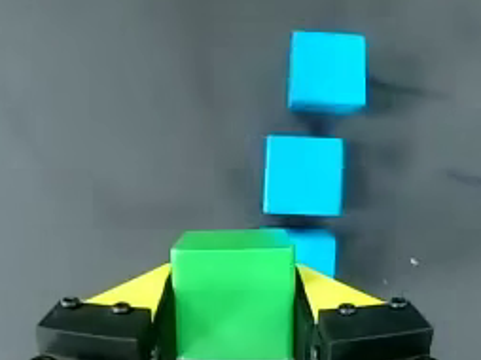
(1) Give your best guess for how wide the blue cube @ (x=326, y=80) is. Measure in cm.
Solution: 3.1
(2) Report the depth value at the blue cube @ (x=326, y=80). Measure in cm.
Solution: 15.7
